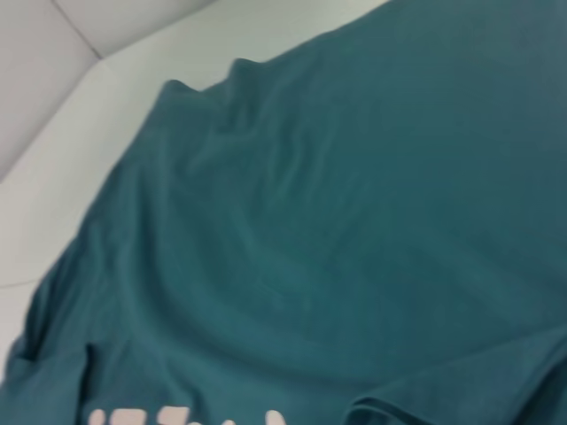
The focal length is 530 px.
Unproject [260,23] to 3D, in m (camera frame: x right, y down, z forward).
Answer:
(-0.040, -0.265, 0.747)

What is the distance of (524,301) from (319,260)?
13.8 cm

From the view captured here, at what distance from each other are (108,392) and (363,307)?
199 millimetres

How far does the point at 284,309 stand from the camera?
0.351m

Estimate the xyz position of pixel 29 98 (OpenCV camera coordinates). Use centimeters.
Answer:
(-45.8, -20.6, 96.0)

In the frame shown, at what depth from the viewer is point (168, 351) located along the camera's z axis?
37.8cm

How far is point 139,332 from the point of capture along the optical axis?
1.342 ft

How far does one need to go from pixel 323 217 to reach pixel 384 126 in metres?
0.096

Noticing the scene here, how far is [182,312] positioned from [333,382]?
0.494ft

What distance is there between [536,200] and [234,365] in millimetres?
205

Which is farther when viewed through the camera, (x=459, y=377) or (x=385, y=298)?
(x=385, y=298)

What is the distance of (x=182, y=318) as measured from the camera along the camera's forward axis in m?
0.397

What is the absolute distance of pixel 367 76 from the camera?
19.59 inches

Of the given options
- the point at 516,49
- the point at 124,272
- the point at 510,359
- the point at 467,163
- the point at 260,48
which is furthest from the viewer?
the point at 260,48

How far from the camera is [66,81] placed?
1.021 metres

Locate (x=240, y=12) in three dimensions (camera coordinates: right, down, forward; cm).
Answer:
(-7.3, -30.7, 82.0)

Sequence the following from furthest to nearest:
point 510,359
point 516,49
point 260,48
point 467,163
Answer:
point 260,48, point 516,49, point 467,163, point 510,359

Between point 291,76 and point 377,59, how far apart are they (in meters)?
0.105

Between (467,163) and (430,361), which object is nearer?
(430,361)

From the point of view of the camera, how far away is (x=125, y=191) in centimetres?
59.2

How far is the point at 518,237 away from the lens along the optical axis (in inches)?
11.66

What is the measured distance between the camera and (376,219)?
0.365m

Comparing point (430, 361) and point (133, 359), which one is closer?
point (430, 361)
